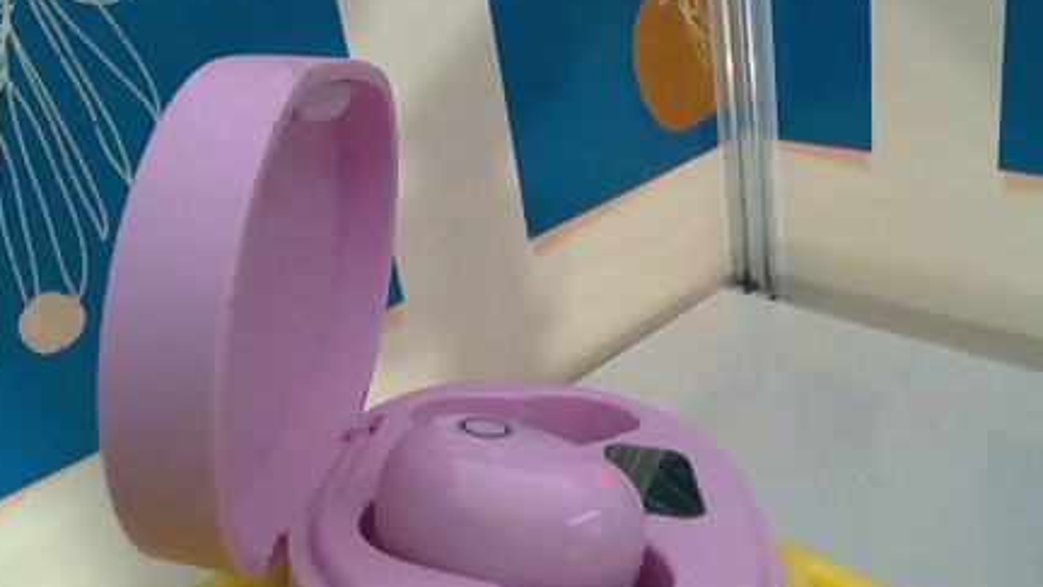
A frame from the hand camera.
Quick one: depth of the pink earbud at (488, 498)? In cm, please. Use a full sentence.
In camera coordinates, the pink earbud at (488, 498) has a depth of 6.8 cm.

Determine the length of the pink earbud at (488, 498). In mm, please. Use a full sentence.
Measured end to end, the pink earbud at (488, 498) is approximately 20 mm.

